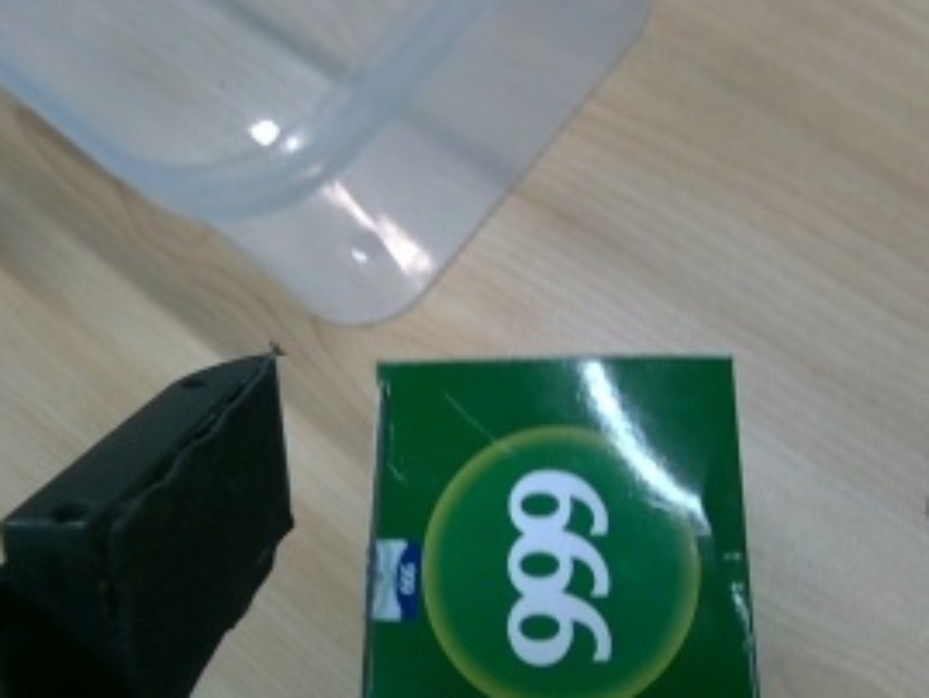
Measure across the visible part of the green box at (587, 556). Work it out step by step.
Real size ~ 7.2 cm
Edge pixels: (374, 556), (744, 556)
Size in the image = 744 - 374 = 370 px
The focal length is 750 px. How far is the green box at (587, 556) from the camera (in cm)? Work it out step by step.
Distance from the camera = focal length * real size / size in the image = 750 * 7.2 / 370 = 14.6 cm
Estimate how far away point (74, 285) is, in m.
0.26
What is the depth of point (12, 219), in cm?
27.3
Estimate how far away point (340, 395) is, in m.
0.24
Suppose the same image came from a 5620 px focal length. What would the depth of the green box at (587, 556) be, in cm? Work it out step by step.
Distance from the camera = focal length * real size / size in the image = 5620 * 7.2 / 370 = 109.4 cm
